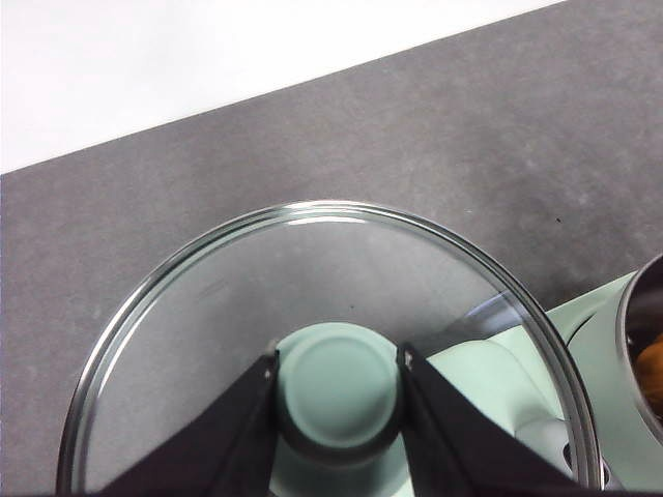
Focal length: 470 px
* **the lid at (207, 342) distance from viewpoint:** 15.8 cm
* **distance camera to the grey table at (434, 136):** 52.0 cm
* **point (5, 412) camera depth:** 36.8 cm
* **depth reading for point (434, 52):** 59.2 cm
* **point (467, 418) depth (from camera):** 8.4 cm
